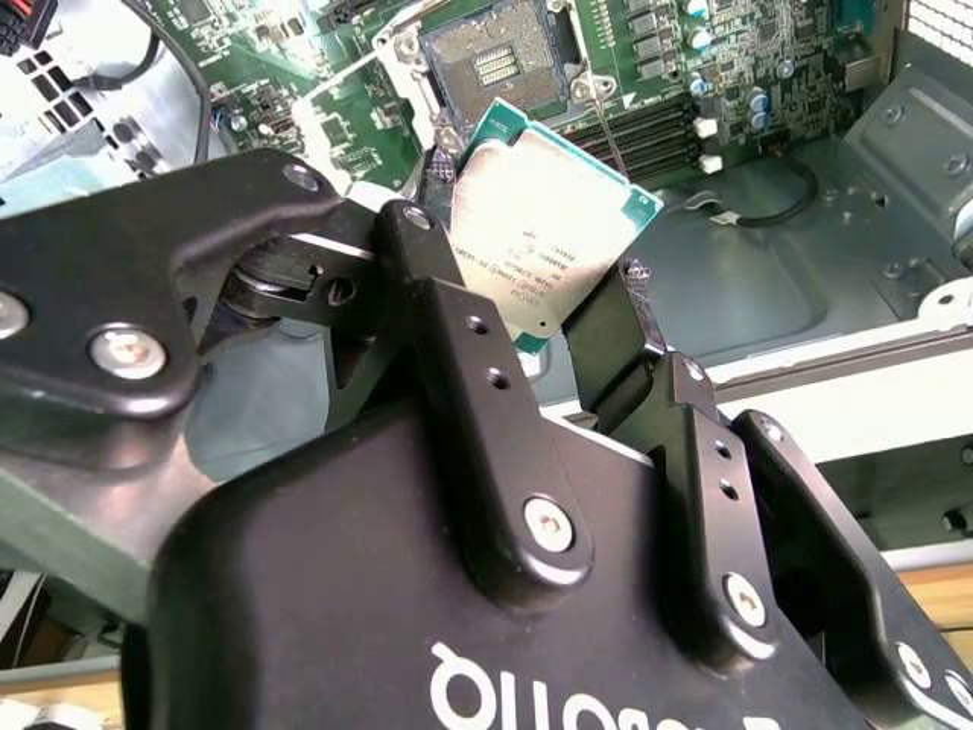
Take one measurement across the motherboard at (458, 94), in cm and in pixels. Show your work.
Actual size ≈ 31.4 cm
Endpoints: (213, 94), (850, 94)
Apparent size = 850 - 213 = 637 px
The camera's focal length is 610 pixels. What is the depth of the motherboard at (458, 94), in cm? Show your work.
Distance from the camera = focal length · actual size / apparent size = 610 · 31.4 / 637 = 30.1 cm
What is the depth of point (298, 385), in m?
0.32
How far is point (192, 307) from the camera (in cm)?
8.4
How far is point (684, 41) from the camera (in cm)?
27.8
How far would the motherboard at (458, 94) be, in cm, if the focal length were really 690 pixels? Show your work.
Distance from the camera = focal length · actual size / apparent size = 690 · 31.4 / 637 = 34.0 cm
